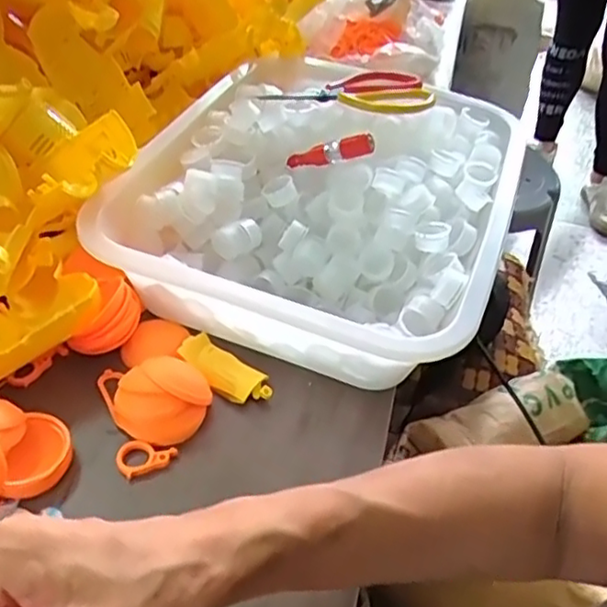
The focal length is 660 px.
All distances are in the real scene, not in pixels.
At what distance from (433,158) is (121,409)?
333 millimetres

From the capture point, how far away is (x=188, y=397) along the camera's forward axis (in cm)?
44.6

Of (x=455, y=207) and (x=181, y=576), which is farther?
(x=455, y=207)

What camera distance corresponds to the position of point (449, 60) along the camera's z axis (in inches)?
33.62

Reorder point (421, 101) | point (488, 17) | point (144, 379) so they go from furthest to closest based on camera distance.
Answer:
point (488, 17)
point (421, 101)
point (144, 379)

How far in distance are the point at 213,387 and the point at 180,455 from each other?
0.06 meters

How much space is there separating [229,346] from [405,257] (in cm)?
15.9

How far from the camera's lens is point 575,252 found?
5.658 feet

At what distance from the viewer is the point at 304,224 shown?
0.57 metres

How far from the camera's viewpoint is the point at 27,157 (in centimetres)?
51.4

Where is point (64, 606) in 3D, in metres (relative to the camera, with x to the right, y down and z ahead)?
(-0.081, 0.103, 0.224)

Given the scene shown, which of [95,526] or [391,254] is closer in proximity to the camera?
[95,526]

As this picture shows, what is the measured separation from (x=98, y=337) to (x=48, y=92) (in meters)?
0.22

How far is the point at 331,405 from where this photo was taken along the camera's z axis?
49.1 cm

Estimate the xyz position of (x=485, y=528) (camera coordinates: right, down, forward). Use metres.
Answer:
(0.088, 0.109, 0.319)

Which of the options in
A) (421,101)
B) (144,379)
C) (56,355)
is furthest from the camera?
(421,101)

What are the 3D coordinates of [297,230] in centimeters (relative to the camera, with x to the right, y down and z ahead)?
(-0.5, -6.1, 54.7)

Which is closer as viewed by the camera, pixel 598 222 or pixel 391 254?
pixel 391 254

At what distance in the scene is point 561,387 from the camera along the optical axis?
32.67 inches

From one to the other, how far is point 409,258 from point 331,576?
0.969 ft

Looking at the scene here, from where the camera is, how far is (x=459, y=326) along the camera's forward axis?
0.43 meters

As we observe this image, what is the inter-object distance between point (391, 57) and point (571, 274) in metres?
1.05

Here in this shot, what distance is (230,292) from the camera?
0.43m
